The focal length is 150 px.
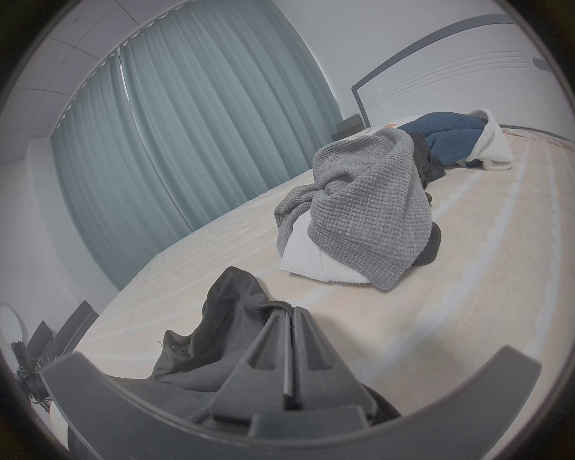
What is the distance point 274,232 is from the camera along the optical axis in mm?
309

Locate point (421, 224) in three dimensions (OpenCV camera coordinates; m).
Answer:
(0.100, -0.005, 0.092)

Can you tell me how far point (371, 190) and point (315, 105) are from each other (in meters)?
1.539

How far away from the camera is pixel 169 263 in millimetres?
532

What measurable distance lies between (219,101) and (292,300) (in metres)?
1.510

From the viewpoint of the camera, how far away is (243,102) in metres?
1.021

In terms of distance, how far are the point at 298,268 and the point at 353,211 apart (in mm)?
77

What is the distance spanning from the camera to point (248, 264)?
24.1cm

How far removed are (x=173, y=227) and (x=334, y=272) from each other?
5.219 ft

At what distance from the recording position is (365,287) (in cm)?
11.7

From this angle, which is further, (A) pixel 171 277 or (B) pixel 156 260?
(B) pixel 156 260

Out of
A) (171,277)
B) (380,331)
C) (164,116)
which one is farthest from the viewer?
(164,116)

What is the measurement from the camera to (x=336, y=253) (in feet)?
0.382

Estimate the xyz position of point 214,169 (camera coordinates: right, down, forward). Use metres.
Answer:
(-0.600, -0.511, 1.174)

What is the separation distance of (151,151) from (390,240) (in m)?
1.702

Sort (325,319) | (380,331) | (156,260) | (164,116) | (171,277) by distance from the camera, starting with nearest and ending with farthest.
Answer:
(380,331)
(325,319)
(171,277)
(156,260)
(164,116)

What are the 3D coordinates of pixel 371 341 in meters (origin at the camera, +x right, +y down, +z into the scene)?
(0.055, 0.072, 0.079)

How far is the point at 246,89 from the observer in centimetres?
98.5

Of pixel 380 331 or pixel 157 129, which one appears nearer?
pixel 380 331

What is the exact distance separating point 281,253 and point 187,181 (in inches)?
53.20

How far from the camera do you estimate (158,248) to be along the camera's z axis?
130.2 centimetres

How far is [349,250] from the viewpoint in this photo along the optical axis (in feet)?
0.353

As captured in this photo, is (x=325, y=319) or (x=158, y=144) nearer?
(x=325, y=319)
